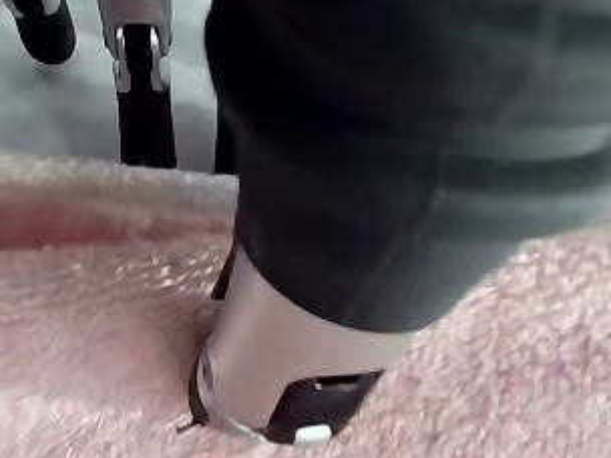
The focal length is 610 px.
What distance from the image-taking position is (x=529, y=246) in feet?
0.388

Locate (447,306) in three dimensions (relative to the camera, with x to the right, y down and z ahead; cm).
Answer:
(1.7, 0.9, 8.1)

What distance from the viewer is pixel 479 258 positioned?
0.229 feet

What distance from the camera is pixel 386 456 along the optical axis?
0.111 m

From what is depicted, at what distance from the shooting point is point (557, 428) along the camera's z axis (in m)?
0.112

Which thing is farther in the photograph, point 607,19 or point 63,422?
point 63,422

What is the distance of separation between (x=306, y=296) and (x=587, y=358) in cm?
5.9

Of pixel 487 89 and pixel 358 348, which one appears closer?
pixel 487 89

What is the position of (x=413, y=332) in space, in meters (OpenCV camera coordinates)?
(0.014, 0.014, 0.087)

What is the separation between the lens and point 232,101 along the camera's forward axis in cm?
6.5

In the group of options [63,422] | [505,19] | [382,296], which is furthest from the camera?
[63,422]

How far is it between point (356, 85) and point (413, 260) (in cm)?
2.1

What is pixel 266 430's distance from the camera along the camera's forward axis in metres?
0.095

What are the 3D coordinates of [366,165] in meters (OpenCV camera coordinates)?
(0.006, -0.006, 0.061)

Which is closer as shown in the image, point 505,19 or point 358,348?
point 505,19

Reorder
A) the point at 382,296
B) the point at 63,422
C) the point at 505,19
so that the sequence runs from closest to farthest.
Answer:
the point at 505,19 → the point at 382,296 → the point at 63,422

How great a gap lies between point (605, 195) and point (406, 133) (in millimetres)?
24

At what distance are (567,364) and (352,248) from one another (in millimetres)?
62

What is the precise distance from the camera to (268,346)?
0.090 metres

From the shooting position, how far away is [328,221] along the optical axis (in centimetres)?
6.7

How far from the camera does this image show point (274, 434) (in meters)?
0.096

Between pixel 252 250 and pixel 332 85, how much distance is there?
0.028 m
